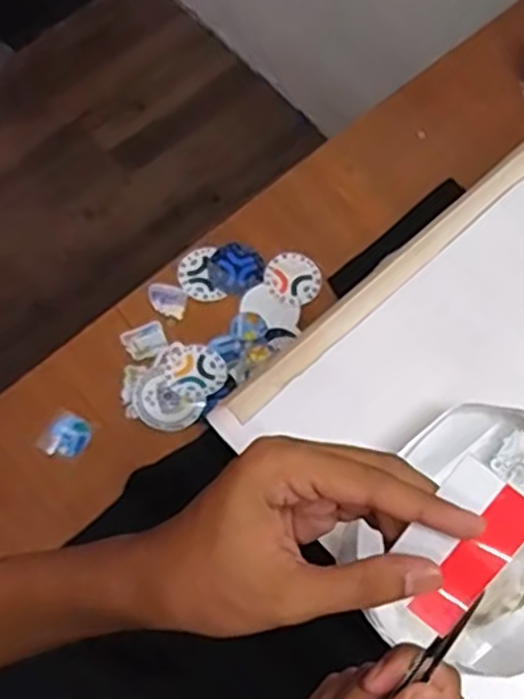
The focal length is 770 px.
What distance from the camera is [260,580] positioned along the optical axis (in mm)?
308

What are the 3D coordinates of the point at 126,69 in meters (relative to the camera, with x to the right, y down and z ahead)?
(-0.305, -0.637, 1.931)

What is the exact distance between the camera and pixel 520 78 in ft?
2.900

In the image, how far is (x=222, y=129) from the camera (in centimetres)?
186.3

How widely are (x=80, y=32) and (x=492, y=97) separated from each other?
1.372 m

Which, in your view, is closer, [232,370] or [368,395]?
[368,395]

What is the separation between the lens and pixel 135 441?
751 mm

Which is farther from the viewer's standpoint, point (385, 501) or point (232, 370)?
point (232, 370)

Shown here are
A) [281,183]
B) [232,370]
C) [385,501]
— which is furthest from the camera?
[281,183]

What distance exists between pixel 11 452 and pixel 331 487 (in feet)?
1.741

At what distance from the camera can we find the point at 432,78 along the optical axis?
0.891 metres

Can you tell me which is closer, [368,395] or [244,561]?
[244,561]

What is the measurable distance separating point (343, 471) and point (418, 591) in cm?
6.0

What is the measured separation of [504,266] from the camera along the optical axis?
0.617 metres

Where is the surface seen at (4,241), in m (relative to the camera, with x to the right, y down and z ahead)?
(-0.556, -0.226, 1.805)

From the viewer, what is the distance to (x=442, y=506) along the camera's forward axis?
0.988 ft

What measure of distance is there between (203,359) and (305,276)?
137mm

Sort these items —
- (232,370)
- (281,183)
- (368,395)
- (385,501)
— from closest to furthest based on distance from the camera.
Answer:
(385,501), (368,395), (232,370), (281,183)

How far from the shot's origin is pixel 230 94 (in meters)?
1.889

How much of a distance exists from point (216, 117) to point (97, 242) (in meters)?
0.398

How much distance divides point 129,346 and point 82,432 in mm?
97

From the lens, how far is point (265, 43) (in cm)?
218.0

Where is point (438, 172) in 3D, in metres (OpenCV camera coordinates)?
(0.195, -0.192, 0.857)
